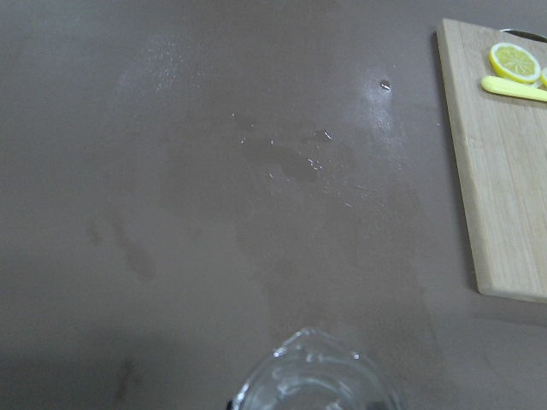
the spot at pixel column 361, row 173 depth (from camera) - 14.1 inches
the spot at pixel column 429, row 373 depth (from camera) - 11.1 inches
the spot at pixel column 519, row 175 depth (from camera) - 14.4 inches
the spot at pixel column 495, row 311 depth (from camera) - 12.3 inches
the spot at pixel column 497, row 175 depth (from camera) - 14.2 inches
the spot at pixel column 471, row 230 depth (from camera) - 13.4 inches
